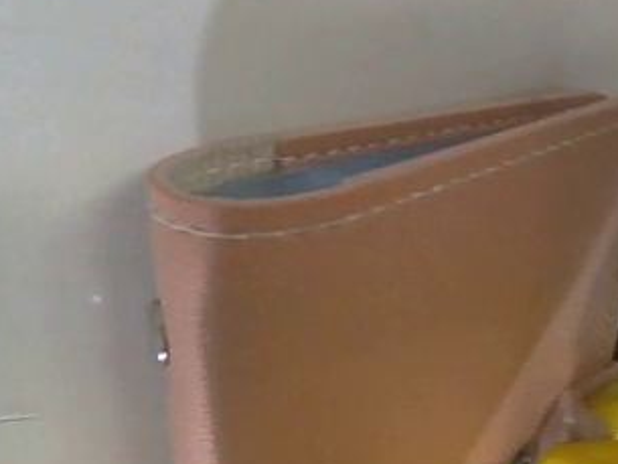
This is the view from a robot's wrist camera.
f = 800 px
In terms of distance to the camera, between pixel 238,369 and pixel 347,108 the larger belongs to pixel 347,108.
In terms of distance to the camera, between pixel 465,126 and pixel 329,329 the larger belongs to pixel 465,126.
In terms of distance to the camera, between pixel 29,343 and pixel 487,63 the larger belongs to pixel 487,63.
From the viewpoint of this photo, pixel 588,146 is 4.0 inches away.
